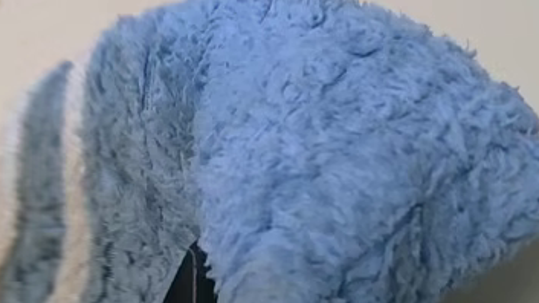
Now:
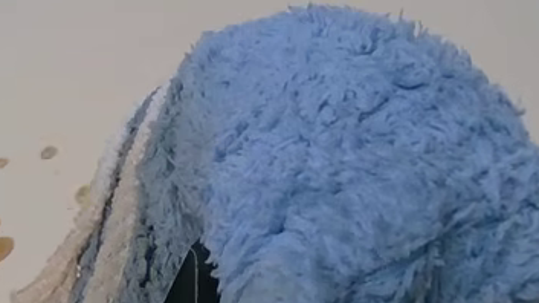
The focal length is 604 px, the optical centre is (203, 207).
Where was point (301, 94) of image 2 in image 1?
moved
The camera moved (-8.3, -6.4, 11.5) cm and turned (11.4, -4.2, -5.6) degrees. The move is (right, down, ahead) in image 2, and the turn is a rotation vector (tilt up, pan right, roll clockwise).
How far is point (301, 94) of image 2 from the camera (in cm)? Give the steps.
Match in image 1: it moved, so can't triangulate
Depth ≈ 9.2 cm
